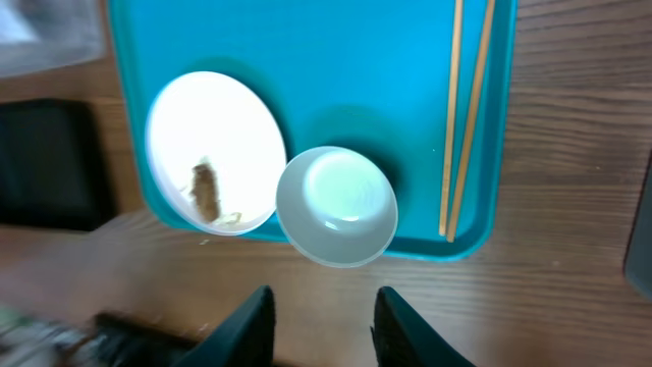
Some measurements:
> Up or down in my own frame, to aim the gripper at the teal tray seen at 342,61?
Up
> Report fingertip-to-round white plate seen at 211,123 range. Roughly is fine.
Roughly 13 inches
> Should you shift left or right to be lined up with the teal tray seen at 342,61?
Right
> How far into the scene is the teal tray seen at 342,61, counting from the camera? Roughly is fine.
Roughly 13 inches
